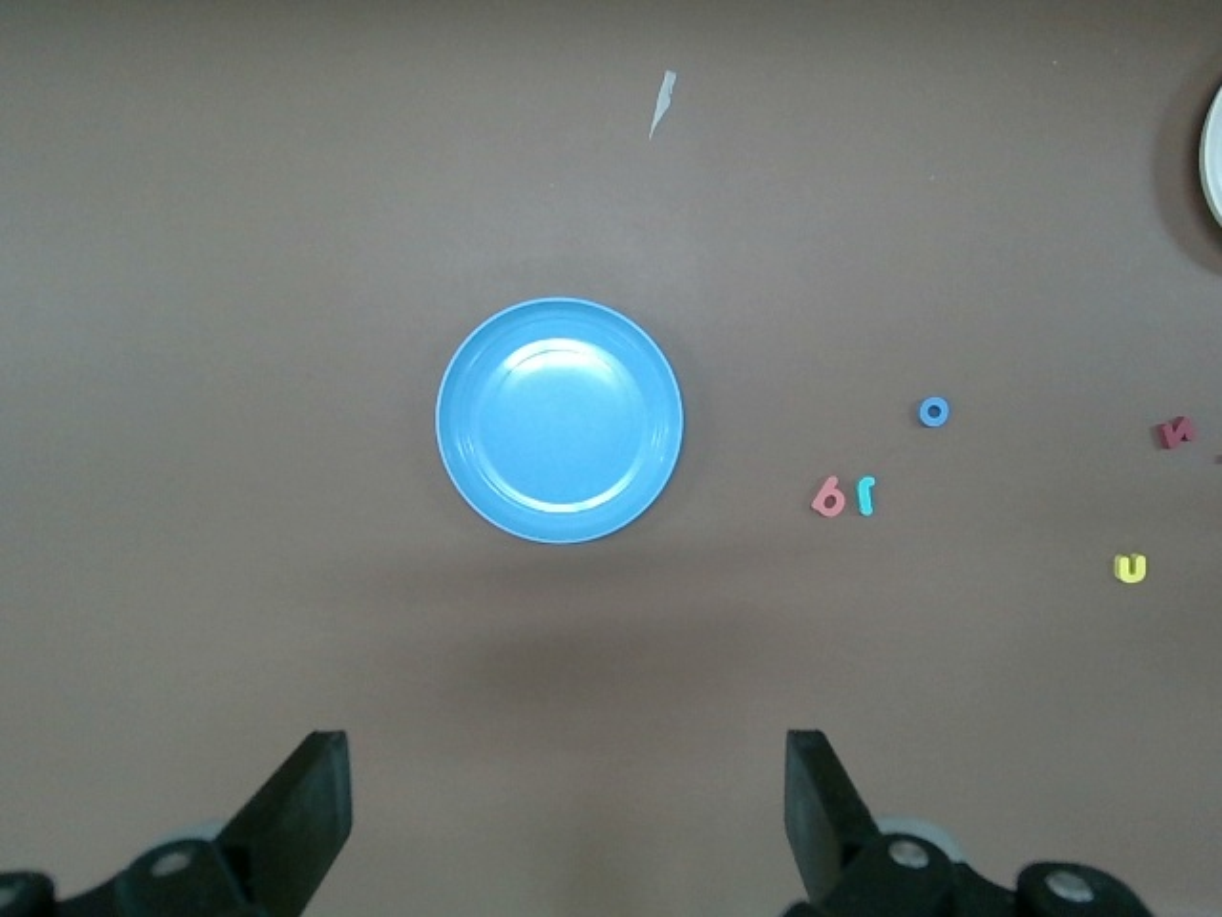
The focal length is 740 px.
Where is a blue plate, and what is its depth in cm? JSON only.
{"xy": [558, 400], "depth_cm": 61.1}
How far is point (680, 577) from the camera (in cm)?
63.5
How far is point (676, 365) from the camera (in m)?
0.615
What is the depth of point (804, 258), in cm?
60.8
